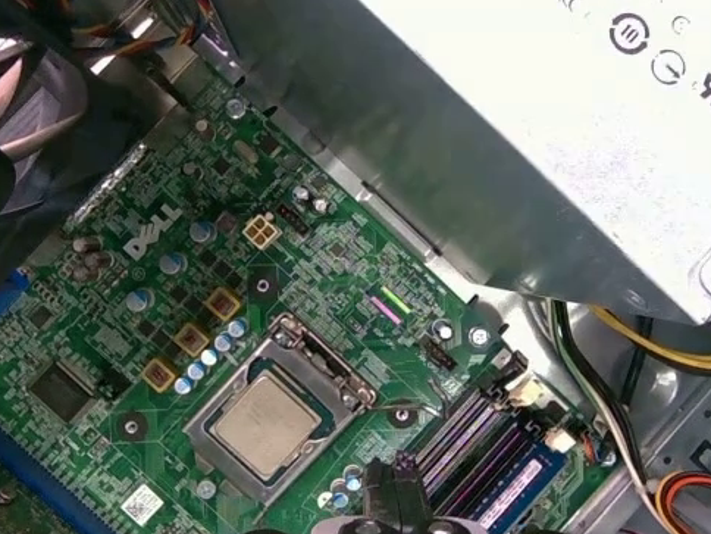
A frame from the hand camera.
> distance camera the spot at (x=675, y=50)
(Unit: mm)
Around 93 mm.
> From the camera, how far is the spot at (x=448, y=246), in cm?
I'd say 21.3 cm.
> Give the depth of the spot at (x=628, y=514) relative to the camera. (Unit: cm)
Roughly 24.5 cm.
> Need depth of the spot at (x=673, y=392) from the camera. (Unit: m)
Around 0.252 m.
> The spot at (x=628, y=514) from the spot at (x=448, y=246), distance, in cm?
Estimated: 14.1 cm.
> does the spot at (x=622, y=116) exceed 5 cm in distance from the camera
Yes.
